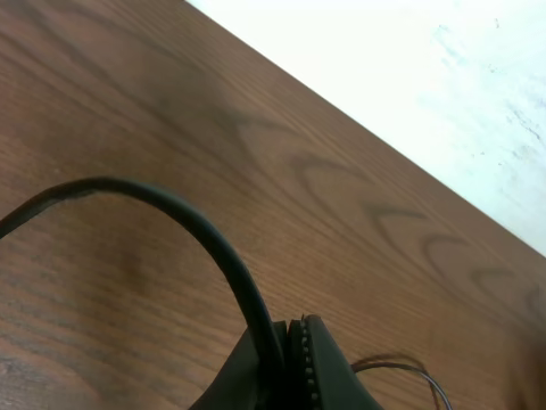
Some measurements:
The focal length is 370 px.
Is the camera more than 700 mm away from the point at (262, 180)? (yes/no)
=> no
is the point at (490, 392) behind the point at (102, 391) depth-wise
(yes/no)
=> yes
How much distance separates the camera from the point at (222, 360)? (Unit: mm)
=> 308
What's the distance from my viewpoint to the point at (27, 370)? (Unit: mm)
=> 246
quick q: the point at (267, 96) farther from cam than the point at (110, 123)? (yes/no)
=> yes
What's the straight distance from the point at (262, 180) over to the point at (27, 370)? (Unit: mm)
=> 236
